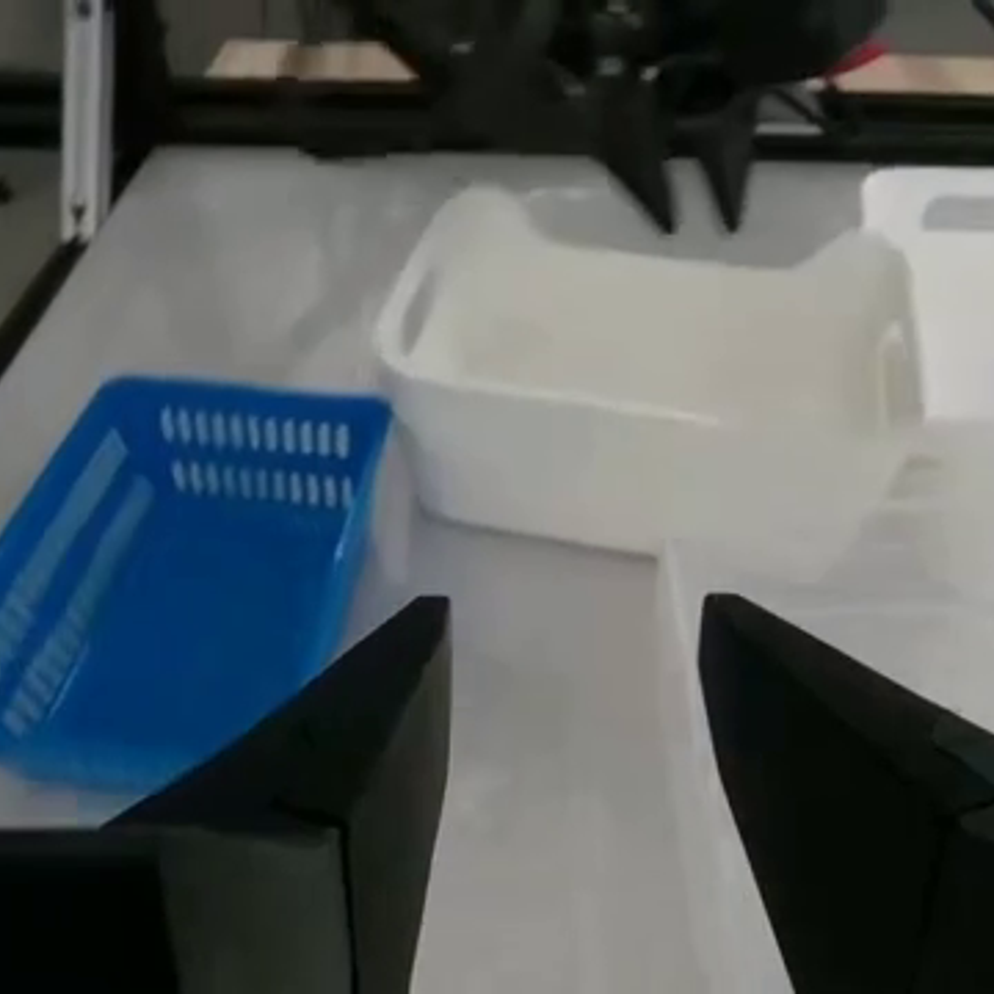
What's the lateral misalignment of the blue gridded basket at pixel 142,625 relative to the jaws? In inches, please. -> Close to 5.9 in left.
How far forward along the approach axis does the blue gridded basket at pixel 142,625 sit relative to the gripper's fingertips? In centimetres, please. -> The blue gridded basket at pixel 142,625 is 20.2 cm ahead.
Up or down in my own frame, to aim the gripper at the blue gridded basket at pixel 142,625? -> In the end effector's frame, the vertical direction toward the blue gridded basket at pixel 142,625 is down.
